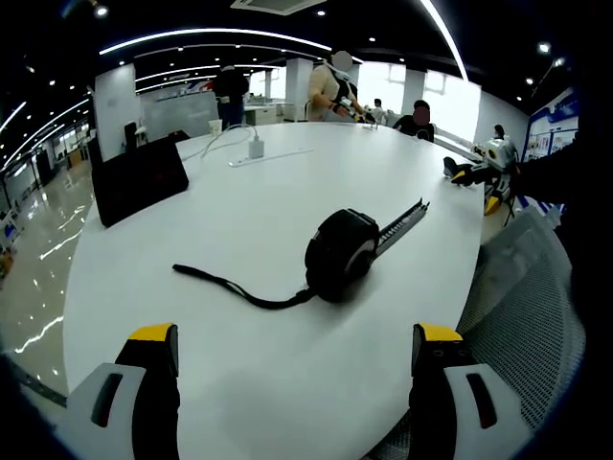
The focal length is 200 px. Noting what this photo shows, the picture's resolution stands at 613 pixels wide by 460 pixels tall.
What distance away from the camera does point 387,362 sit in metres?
0.162

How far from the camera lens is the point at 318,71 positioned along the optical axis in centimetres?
128.1

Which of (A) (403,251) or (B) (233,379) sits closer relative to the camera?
(B) (233,379)

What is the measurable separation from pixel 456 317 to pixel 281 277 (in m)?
0.244

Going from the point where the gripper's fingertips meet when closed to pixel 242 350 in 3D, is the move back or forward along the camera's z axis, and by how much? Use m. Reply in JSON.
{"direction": "forward", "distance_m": 0.050}

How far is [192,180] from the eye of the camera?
0.457m

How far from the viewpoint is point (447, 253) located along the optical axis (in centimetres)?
29.4

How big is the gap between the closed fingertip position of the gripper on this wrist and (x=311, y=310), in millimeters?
96

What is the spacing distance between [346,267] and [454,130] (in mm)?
5478

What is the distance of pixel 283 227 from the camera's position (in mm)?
323

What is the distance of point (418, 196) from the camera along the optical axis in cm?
46.2

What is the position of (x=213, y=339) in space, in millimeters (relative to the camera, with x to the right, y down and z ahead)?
(-89, 106, 169)

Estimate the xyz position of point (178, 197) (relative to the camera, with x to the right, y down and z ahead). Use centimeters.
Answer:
(-27.3, -7.8, 38.6)

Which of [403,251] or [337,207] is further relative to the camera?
[337,207]

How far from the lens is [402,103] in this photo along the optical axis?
4132mm

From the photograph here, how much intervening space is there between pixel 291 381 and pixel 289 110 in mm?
6234

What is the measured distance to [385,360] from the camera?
0.164 metres

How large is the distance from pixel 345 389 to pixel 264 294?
0.135 meters

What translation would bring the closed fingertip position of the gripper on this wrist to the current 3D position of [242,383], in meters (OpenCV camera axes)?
(-0.056, 0.075, 0.023)

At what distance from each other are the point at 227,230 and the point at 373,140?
101.2 cm

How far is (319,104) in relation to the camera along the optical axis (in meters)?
1.379

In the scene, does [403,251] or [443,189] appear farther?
[443,189]

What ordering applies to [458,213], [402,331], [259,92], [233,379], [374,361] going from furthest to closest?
[259,92] > [458,213] > [402,331] > [374,361] > [233,379]

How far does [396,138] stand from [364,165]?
2.966 feet

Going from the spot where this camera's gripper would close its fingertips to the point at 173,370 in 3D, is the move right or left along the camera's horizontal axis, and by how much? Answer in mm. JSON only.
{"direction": "left", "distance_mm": 62}

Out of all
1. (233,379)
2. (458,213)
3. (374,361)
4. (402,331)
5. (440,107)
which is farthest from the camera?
(440,107)

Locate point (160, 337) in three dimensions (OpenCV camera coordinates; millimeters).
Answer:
(-71, 52, 73)
